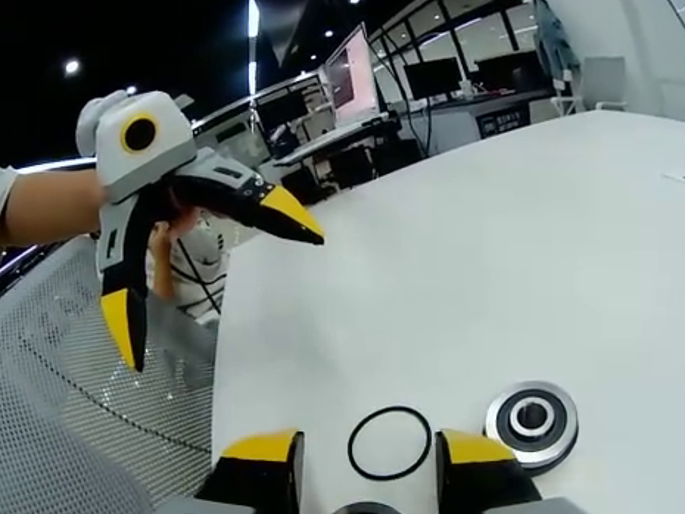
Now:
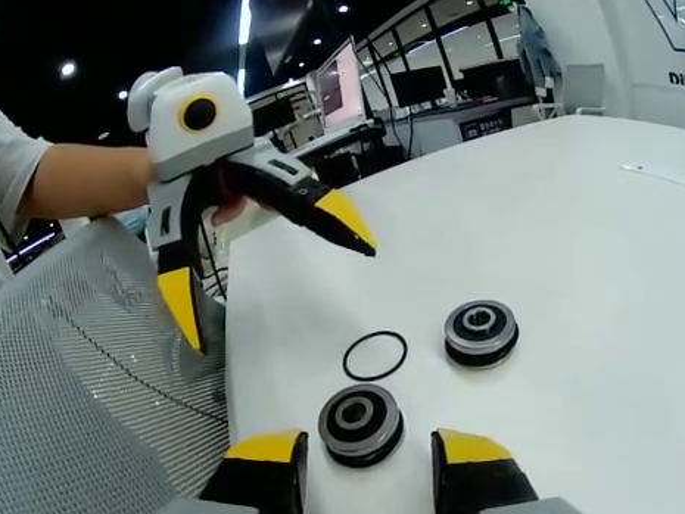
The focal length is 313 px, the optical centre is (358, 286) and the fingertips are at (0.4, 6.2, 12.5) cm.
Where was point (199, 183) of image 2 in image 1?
[146, 201]
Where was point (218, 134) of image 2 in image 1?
[160, 152]
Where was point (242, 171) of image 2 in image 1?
[189, 183]
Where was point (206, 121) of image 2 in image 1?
[147, 140]
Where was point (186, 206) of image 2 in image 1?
[131, 227]
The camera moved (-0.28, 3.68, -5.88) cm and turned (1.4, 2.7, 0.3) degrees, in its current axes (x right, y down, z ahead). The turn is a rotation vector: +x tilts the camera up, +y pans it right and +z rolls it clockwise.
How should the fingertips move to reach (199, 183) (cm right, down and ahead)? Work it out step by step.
Same point in image 1: (146, 201)
Lens distortion: too large to triangulate
Estimated depth ≈ 19.5 cm
Right of the camera ≈ -11.4 cm
Down from the camera ≈ -7.4 cm
Offset = (right, down, depth) - fingertips = (-11.4, -7.4, 19.5) - (0.4, 6.2, 12.5) = (-11.8, -13.6, 7.0) cm
Is that point where the fingertips would close? no
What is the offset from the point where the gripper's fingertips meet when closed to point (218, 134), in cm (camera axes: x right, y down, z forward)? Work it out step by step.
Same point in image 1: (160, 152)
Lens distortion: too large to triangulate
Estimated depth ≈ 17.6 cm
Right of the camera ≈ -9.4 cm
Down from the camera ≈ -10.2 cm
Offset = (right, down, depth) - fingertips = (-9.4, -10.2, 17.6) - (0.4, 6.2, 12.5) = (-9.8, -16.4, 5.1) cm
Is that point where the fingertips would close? no
